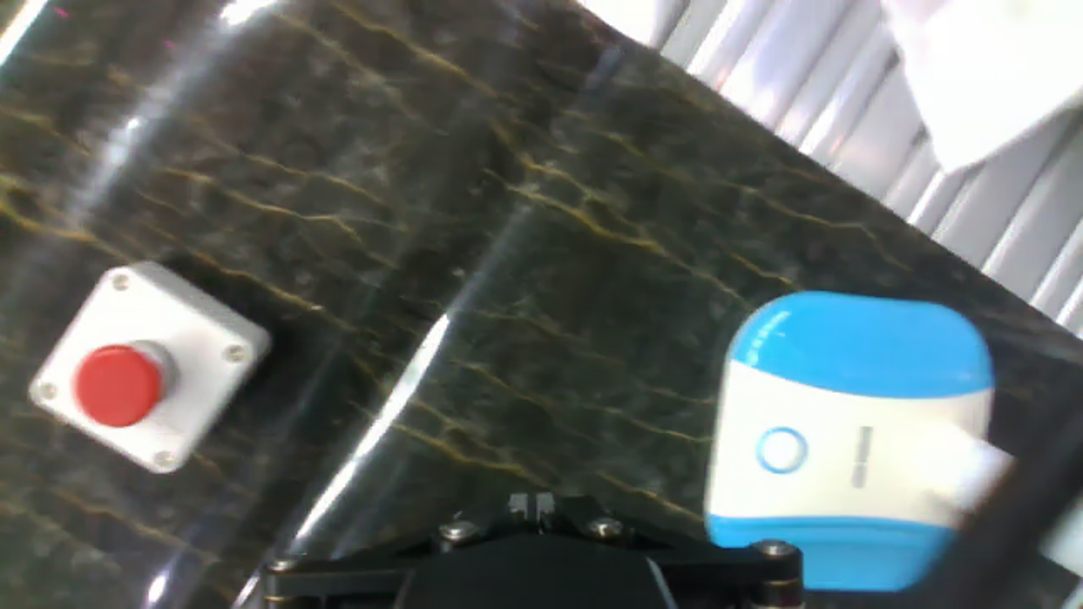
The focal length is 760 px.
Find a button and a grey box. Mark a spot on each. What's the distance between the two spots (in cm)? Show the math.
Button: pixel (782, 449), depth ≈ 42.3 cm
Grey box: pixel (124, 388), depth ≈ 31.4 cm
Difference in the image plane ≈ 30.7 cm
Depth difference = 42.3 − 31.4 = 10.9 cm
Distance = √(difference in the image plane² + depth difference²) = √(30.7² + 10.9²) = 32.6 cm
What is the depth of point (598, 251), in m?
0.425
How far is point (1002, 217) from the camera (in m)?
0.459
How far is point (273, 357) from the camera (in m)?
0.411
